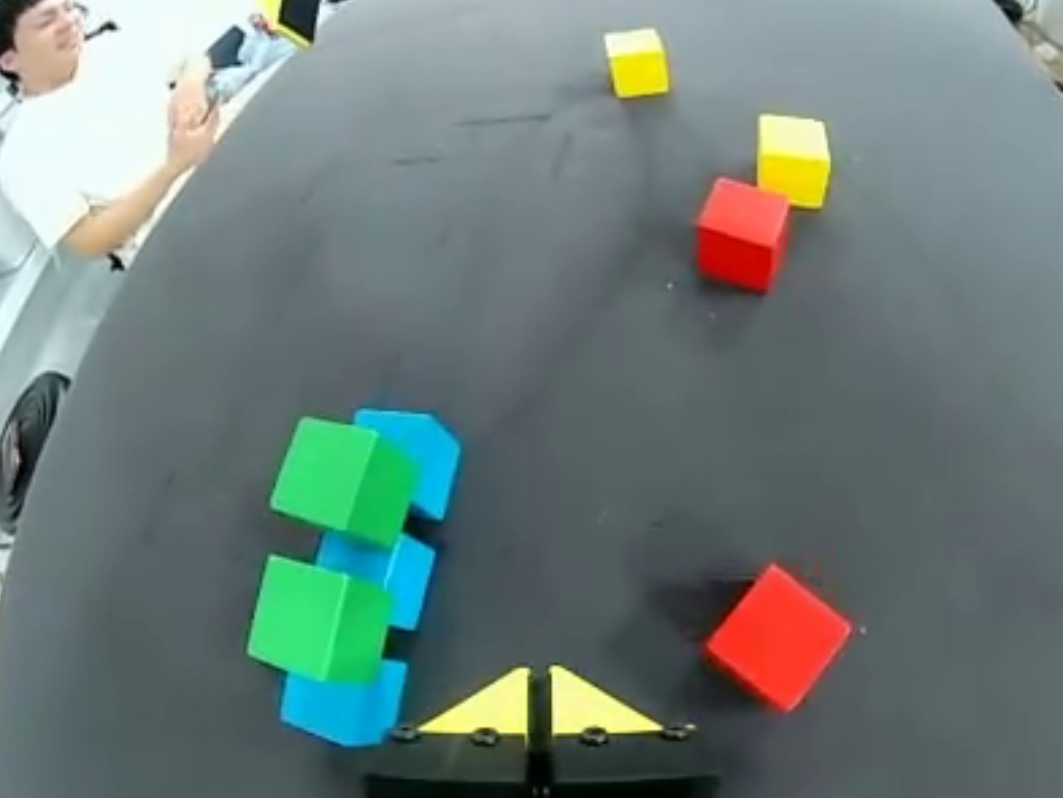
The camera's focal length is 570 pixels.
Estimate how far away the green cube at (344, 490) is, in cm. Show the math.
True span ≈ 3.0 cm
Opposite edges: (332, 528), (365, 427)
Apparent span = √((365 − 332)² + (528 − 427)²) = 106 px
Distance = focal length × true span / apparent span = 570 × 3.0 / 106 = 16.1 cm
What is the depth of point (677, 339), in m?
0.213
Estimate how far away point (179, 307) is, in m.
0.307
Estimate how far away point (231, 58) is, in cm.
149.1
